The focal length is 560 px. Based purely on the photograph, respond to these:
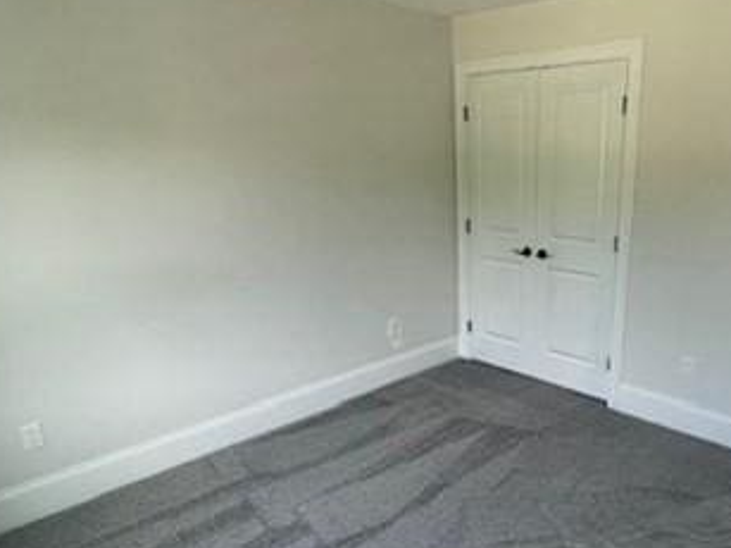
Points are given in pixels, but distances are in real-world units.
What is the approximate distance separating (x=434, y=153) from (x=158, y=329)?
198 cm

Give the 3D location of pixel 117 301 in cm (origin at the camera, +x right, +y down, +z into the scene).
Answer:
(-104, 14, 282)

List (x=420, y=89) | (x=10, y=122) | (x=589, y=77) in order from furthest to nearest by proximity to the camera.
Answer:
(x=420, y=89)
(x=589, y=77)
(x=10, y=122)

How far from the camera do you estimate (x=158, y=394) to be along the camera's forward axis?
2.98m

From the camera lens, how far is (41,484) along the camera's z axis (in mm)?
2717

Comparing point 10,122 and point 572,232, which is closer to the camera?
point 10,122

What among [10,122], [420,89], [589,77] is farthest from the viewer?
[420,89]

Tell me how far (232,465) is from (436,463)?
3.35ft

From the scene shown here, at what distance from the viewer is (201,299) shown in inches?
119

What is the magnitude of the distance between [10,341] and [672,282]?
10.1ft

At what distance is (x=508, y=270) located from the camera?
12.4 ft

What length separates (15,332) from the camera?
2.63 m

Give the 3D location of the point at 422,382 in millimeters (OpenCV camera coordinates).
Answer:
(428, 751, 3781)

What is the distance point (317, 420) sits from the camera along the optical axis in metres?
3.36

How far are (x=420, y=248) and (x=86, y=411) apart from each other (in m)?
2.06

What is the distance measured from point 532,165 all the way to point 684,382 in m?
1.62

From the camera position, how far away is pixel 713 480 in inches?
90.7

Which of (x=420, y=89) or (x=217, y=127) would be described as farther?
(x=420, y=89)

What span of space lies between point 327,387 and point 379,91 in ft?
5.91

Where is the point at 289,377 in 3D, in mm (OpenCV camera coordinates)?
(-387, 615, 3379)

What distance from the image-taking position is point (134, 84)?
2757 millimetres

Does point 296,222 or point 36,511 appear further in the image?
point 296,222

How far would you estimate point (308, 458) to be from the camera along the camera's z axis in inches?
116
